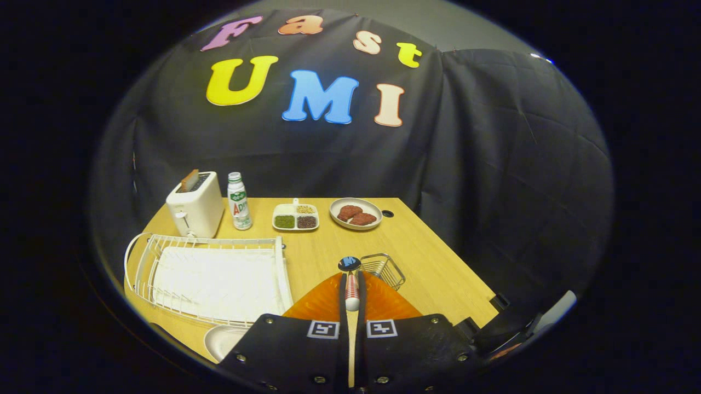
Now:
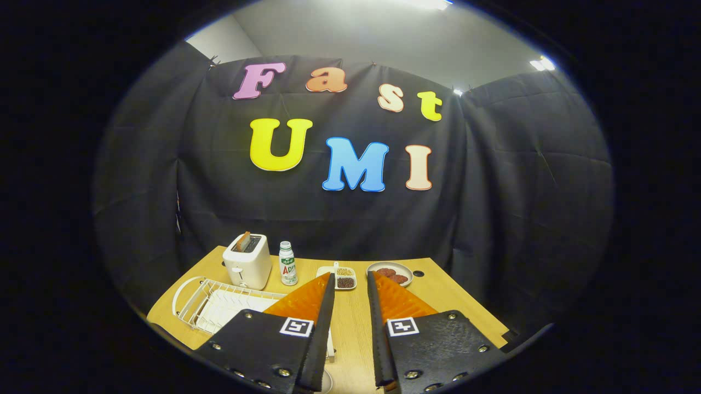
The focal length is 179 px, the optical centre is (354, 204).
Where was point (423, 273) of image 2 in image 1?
[392, 214]
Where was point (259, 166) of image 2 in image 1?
[215, 103]
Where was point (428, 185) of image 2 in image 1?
[398, 122]
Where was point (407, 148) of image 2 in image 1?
[379, 85]
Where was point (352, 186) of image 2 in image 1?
[316, 116]
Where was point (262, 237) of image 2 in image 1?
[211, 174]
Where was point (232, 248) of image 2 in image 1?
[177, 190]
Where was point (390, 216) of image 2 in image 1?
[354, 153]
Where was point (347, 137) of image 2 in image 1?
[314, 70]
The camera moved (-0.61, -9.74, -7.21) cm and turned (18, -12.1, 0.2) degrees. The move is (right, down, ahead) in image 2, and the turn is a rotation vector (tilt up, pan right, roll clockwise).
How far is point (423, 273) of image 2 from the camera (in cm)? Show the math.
Match in image 1: (392, 214)
Lens distortion: too large to triangulate
Estimated depth ~ 70.0 cm
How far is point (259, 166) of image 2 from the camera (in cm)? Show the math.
Match in image 1: (215, 103)
Lens distortion: too large to triangulate
Estimated depth ~ 76.8 cm
